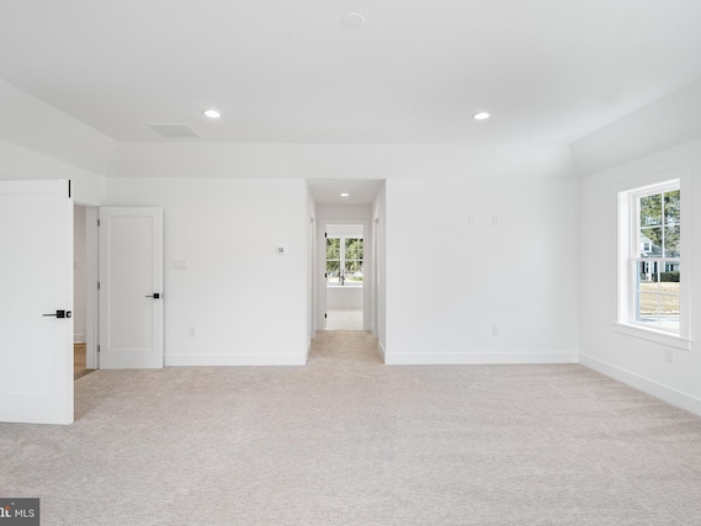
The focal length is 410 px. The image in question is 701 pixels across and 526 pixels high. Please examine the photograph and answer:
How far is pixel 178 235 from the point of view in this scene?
212 inches

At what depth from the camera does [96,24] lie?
94.5 inches

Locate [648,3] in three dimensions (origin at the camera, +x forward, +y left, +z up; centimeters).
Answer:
(221, -159, 138)

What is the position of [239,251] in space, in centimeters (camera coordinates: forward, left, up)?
(544, 146, 15)

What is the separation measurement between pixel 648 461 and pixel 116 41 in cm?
443

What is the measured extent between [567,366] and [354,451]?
12.0 ft

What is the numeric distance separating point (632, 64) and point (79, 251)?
7.71 metres

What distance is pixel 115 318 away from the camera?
17.2ft

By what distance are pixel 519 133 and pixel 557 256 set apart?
6.26 ft

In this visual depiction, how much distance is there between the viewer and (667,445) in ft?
10.00

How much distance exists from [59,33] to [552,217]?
5444 mm

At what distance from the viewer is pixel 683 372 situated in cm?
388

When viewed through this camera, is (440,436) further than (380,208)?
No

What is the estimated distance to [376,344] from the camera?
22.2 ft

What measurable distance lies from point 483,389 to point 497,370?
35.5 inches

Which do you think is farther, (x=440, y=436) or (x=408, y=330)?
(x=408, y=330)

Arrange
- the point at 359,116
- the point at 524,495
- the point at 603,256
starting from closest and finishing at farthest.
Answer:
the point at 524,495
the point at 359,116
the point at 603,256

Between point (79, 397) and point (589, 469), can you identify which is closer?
point (589, 469)

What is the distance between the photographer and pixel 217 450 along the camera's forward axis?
297cm

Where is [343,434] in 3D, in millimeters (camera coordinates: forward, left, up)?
(3250, 57, -1346)

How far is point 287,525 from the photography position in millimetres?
2118

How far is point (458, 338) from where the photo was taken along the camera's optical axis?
551 centimetres

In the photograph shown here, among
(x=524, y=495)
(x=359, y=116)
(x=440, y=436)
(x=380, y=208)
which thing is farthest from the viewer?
(x=380, y=208)
